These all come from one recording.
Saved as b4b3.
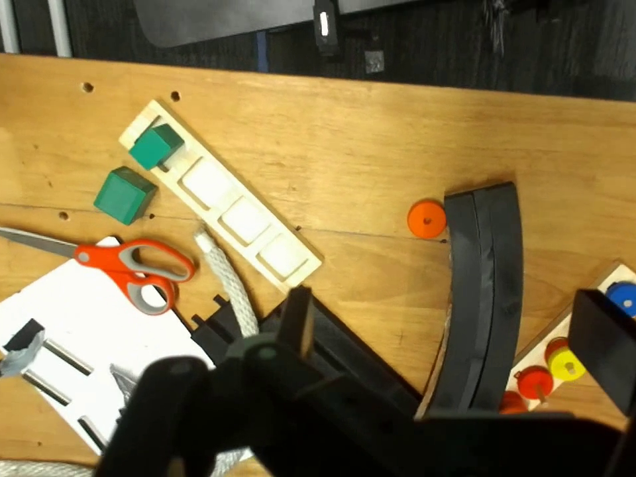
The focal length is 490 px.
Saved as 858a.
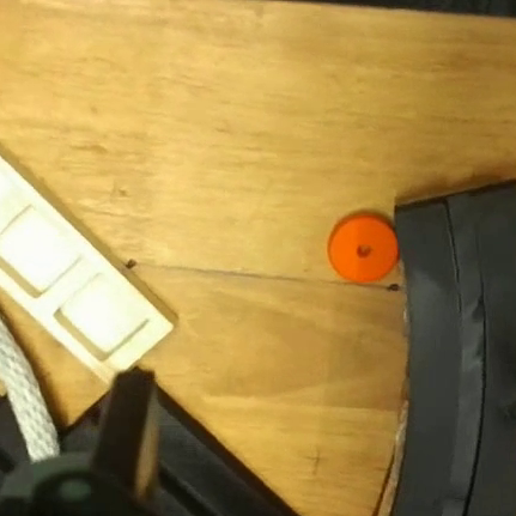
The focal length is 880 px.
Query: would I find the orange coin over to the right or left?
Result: right
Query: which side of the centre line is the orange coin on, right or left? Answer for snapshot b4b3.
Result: right
